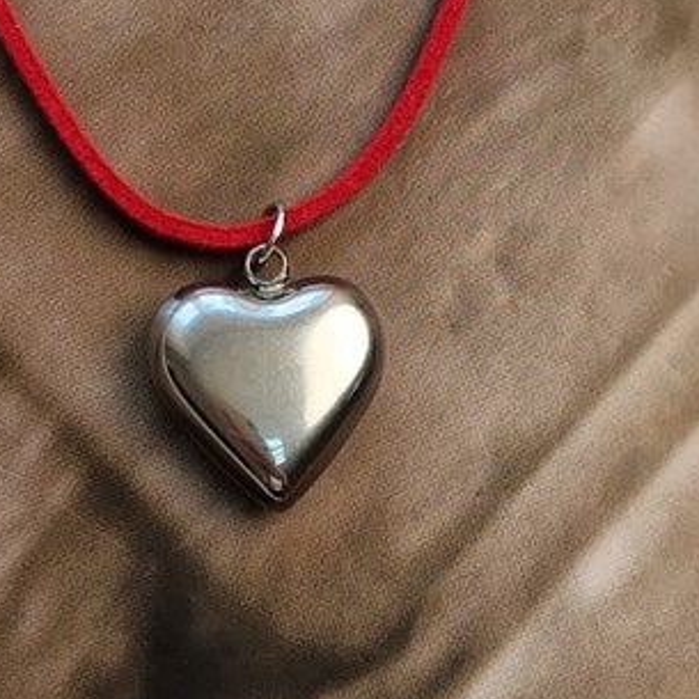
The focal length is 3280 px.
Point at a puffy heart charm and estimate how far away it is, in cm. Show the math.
Location: (269, 372)
Endpoints: (232, 287), (312, 475)
Size in pixels = sqrt((312 - 232)**2 + (475 - 287)**2) = 204 px
Physical size ~ 1.7 cm
Distance from the camera = focal length * physical size / size in pixels = 3280 * 1.7 / 204 = 27.3 cm
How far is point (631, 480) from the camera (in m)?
0.278
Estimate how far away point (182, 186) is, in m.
0.281
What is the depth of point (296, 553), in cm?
27.3
